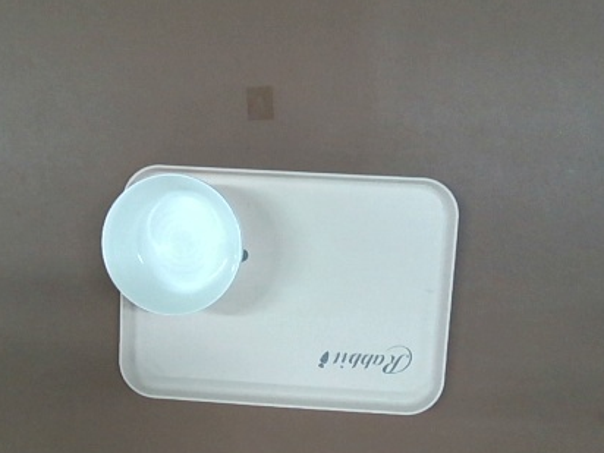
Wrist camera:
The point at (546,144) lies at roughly 52.6 centimetres from the camera.
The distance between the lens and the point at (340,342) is 53.0 centimetres.
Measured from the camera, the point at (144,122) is 52.2 centimetres away.
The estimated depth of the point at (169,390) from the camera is 53.1 centimetres.
